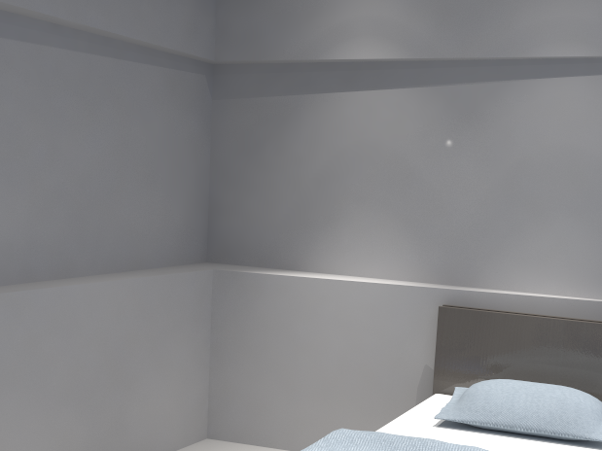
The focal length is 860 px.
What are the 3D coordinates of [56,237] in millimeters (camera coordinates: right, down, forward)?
(-1062, 54, 3842)

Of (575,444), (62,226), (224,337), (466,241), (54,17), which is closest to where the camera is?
(575,444)

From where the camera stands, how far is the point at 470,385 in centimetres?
393

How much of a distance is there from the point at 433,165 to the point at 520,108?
0.51 meters

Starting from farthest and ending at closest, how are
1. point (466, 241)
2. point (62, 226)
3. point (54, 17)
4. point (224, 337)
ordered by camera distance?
1. point (224, 337)
2. point (466, 241)
3. point (62, 226)
4. point (54, 17)

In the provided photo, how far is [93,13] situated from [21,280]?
1.18 meters

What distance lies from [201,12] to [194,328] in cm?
163

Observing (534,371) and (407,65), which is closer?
(534,371)

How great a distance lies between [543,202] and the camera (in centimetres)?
399

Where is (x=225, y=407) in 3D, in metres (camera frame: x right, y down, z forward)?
(-0.40, 0.96, 4.53)

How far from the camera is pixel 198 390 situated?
4487mm

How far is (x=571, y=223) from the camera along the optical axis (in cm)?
393

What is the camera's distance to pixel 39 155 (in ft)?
12.2

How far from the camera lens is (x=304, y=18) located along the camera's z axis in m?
4.44

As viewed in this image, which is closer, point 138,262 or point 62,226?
point 62,226

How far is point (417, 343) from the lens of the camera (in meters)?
4.14

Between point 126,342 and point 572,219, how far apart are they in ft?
6.99

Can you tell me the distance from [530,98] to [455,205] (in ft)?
2.04

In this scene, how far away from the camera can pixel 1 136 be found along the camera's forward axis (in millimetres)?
3542

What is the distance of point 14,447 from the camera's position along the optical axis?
3.48 m

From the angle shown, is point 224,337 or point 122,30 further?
point 224,337

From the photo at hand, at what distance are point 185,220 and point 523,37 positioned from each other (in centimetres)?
199

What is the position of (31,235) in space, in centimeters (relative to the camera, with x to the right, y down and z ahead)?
(-113, 4, 371)
